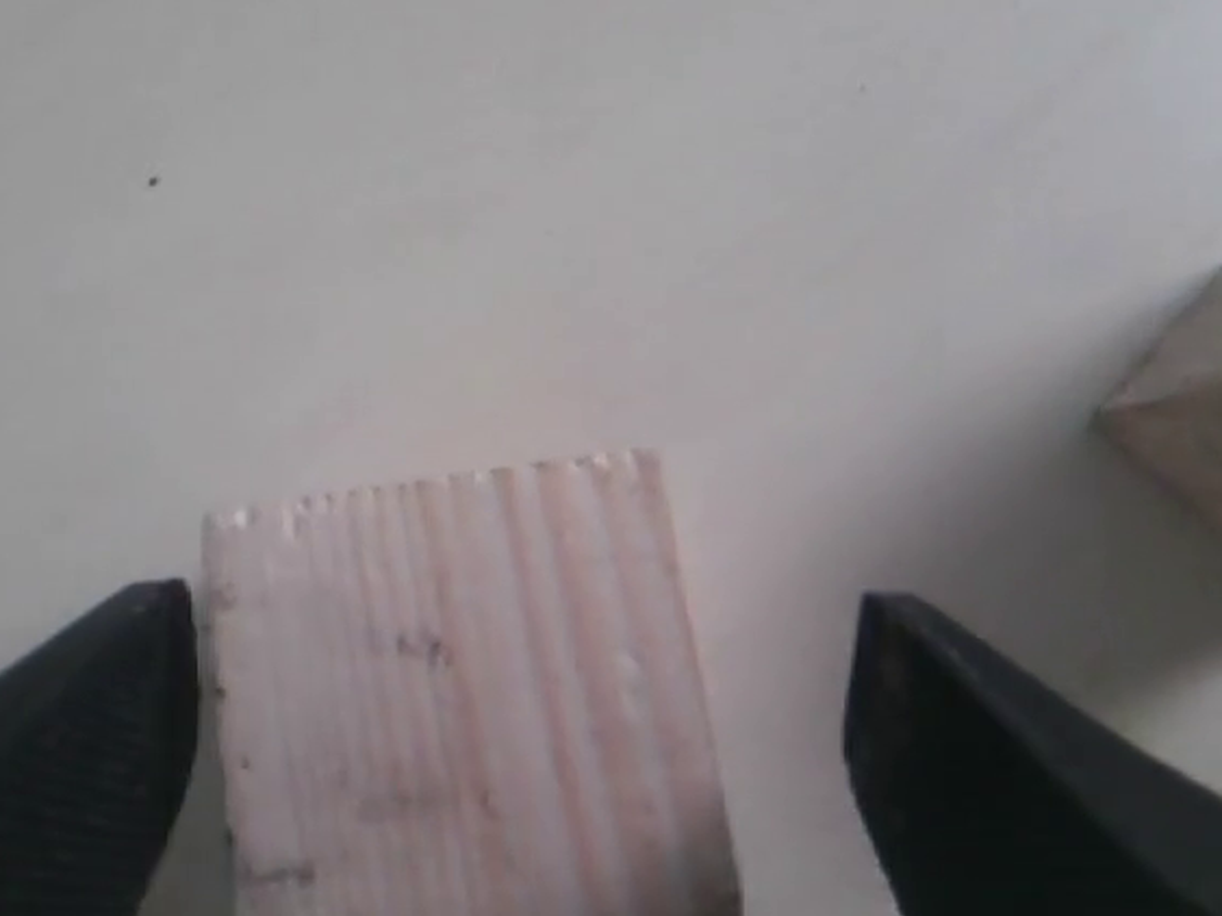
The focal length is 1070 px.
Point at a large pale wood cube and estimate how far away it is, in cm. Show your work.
Location: (467, 728)
Edge pixels: (221, 745), (703, 698)
Apparent size = √((703 − 221)² + (745 − 698)²) = 484 px
Actual size ≈ 4.8 cm
Depth = focal length × actual size ÷ apparent size = 1070 × 4.8 ÷ 484 = 10.6 cm
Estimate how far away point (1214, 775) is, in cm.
15.4
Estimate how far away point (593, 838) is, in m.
0.10
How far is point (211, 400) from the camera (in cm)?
16.2
